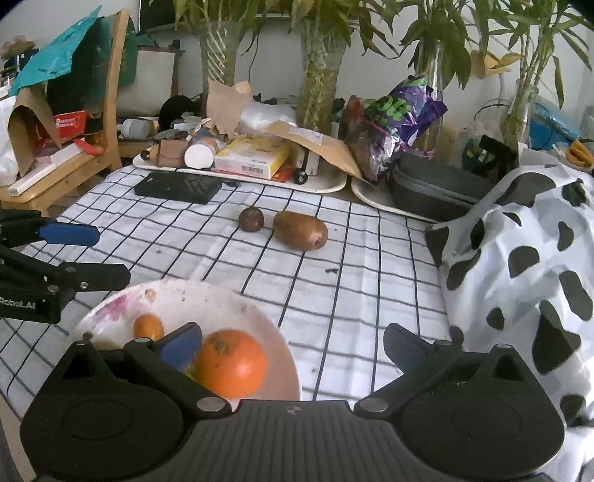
What distance is the large orange round fruit at 230,363 from the camera at? Roughly is fine. Tell me briefly. About 16 centimeters from the camera.
distance from camera to the smaller orange fruit at 148,326? Roughly is fine. Tell me briefly. Its depth is about 20 centimeters.
Which is more close to camera, the dark round fruit at 251,218 or the surface at 108,116? Tell me briefly. The nearer one is the dark round fruit at 251,218.
How distant is the surface at 92,412 from the smaller orange fruit at 148,326? Roughly is fine. Tell me briefly. They're about 18 centimeters apart.
Please compute the straight-line distance between the large orange round fruit at 230,363 and the black-spotted white fabric at 520,259. Roughly is fine. Tell me briefly. Best guess: 32 centimeters.
In this image, which is closer: the surface at 375,86 or the surface at 242,308? Tell me briefly. The surface at 242,308 is in front.
